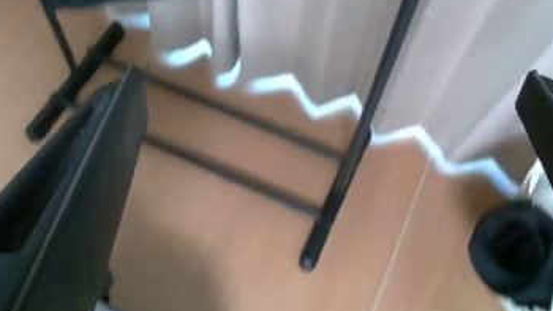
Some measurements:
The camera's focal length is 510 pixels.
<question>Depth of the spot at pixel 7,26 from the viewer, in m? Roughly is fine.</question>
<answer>1.4</answer>
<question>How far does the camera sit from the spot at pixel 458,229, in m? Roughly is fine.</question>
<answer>1.2</answer>
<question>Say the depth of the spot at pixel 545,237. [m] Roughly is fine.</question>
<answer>0.9</answer>
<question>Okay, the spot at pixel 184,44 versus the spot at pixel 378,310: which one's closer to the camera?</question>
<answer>spot at pixel 378,310</answer>
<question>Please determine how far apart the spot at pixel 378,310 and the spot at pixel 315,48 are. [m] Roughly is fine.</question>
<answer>0.6</answer>
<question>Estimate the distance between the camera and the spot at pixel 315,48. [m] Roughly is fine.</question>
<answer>1.2</answer>
